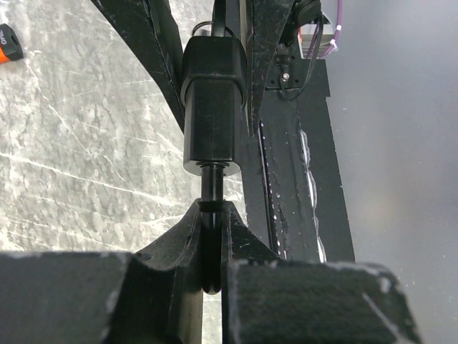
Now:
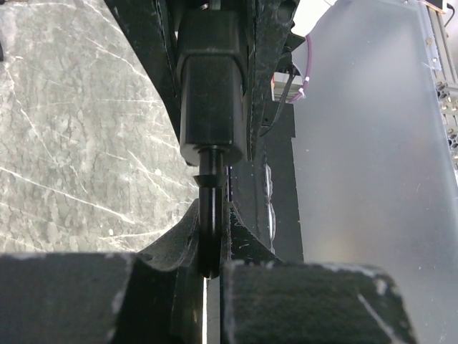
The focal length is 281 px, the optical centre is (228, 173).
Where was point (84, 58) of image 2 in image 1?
[100, 42]
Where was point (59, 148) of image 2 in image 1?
[90, 139]
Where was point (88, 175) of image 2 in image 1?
[122, 162]
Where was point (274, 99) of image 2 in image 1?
[303, 56]
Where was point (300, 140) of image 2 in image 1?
[336, 99]
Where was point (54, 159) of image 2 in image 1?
[87, 151]
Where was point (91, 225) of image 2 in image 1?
[132, 211]
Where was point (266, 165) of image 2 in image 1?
[301, 131]
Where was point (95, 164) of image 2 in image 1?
[127, 151]
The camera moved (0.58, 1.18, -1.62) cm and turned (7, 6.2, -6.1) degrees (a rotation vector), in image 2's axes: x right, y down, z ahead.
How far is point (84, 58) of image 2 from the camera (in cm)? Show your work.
Match in image 1: (100, 42)
Lens distortion: small
Corrected for the turn = (100, 42) rotated by (-7, -6.2, 6.1) degrees = (82, 62)
Parallax in y = 62 − 58 = 4 px, too small to triangulate
Depth ≈ 43.3 cm
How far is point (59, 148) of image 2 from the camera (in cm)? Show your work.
Match in image 1: (90, 139)
Lens distortion: small
Corrected for the turn = (90, 139) rotated by (-7, -6.2, 6.1) degrees = (55, 156)
Parallax in y = 156 − 148 = 8 px, too small to triangulate
Depth ≈ 39.2 cm
